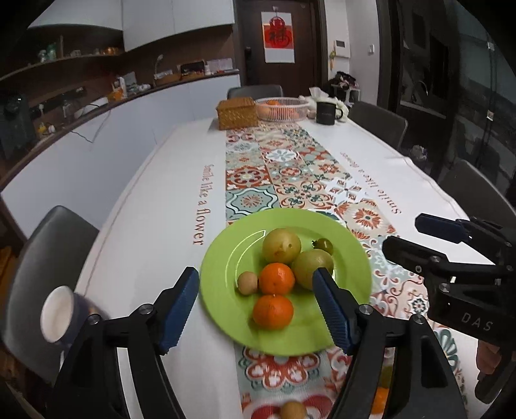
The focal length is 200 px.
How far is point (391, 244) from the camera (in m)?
0.120
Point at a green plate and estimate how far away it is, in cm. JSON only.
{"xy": [226, 274], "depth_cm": 24.7}
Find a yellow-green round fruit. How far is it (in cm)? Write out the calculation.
Position in the image: (281, 245)
Edge pixels: (262, 244), (301, 247)
Size in pixels = √((301 - 262)² + (247 - 244)²) = 39 px
Real size ≈ 4.7 cm
Distance = focal length × real size / size in pixels = 200 × 4.7 / 39 = 24.1 cm
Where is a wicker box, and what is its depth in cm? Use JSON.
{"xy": [237, 113], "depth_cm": 69.4}
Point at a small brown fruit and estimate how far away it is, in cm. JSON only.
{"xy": [247, 283], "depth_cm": 21.8}
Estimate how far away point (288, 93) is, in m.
1.959
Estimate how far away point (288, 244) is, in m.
0.231
